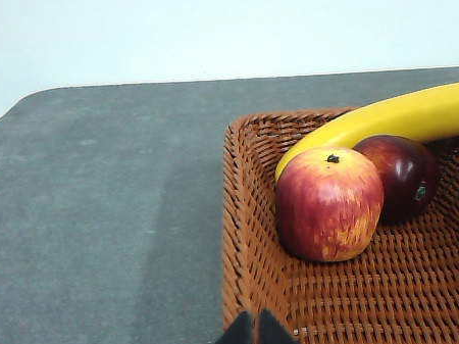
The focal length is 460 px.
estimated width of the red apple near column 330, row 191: 67 mm
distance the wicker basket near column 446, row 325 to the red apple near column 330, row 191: 101 mm
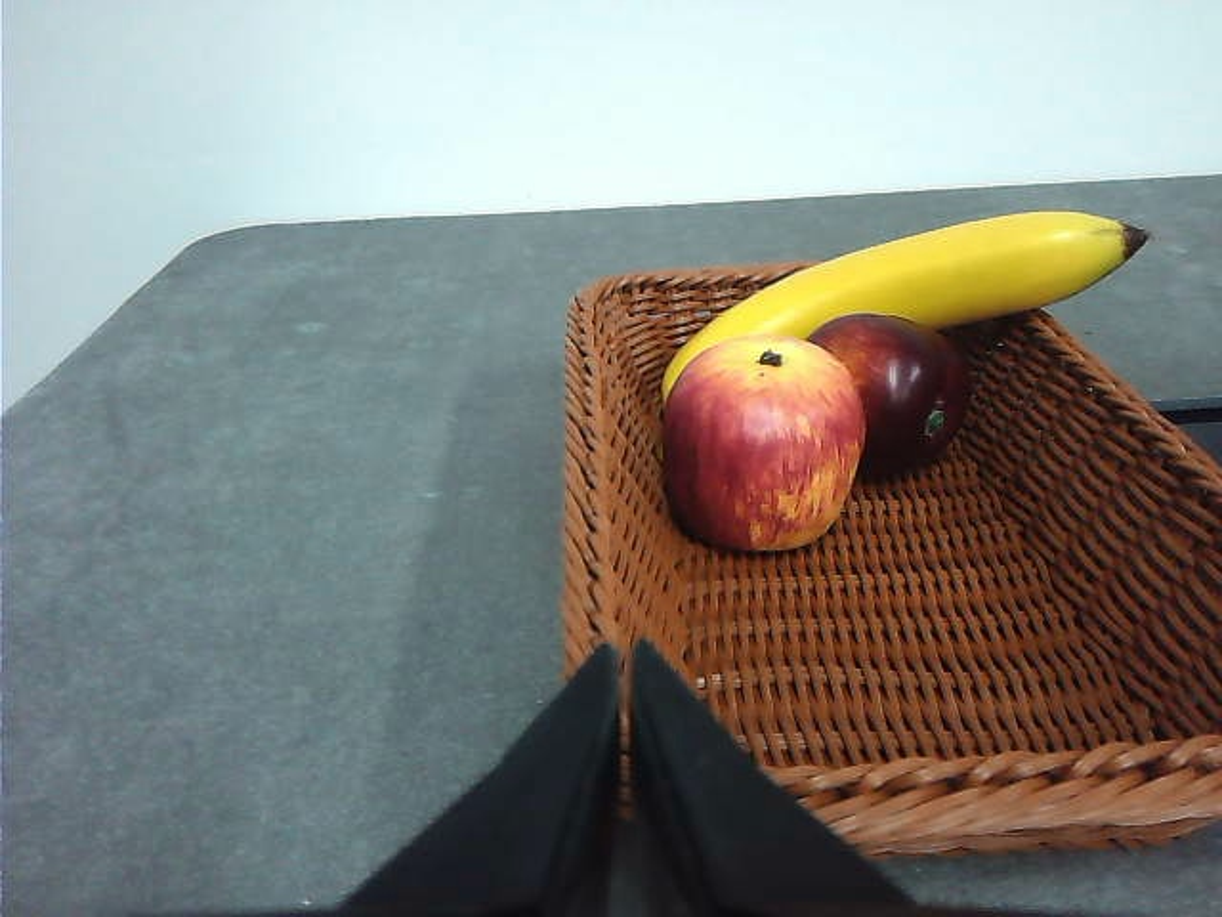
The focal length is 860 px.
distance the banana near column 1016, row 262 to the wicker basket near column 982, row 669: 161 mm
